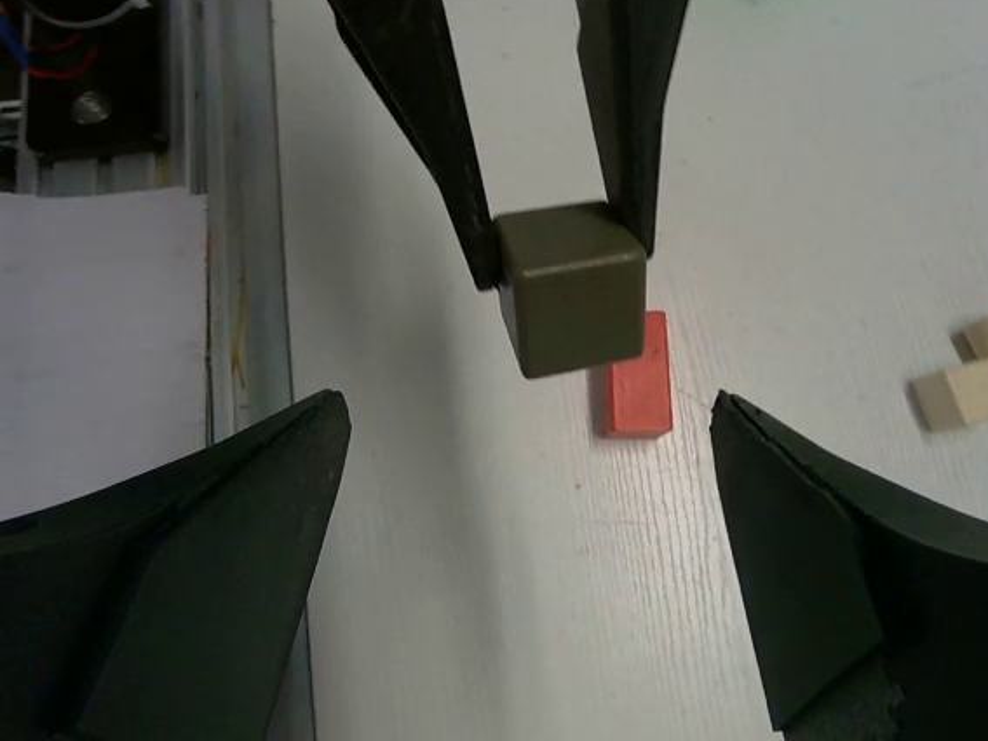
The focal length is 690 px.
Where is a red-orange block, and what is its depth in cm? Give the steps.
Location: (640, 408)
Edge pixels: (607, 373), (669, 373)
Size in pixels = 669 - 607 = 62 px
Physical size ≈ 3.0 cm
Depth = focal length × physical size / size in pixels = 690 × 3.0 / 62 = 33.4 cm
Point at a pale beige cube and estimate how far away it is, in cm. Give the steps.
Location: (969, 393)
Edge pixels: (955, 369), (973, 423)
Size in pixels = √((973 - 955)² + (423 - 369)²) = 57 px
Physical size ≈ 2.8 cm
Depth = focal length × physical size / size in pixels = 690 × 2.8 / 57 = 33.9 cm
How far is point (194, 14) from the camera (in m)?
0.395
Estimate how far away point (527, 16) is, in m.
0.413
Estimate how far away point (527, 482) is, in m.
0.338
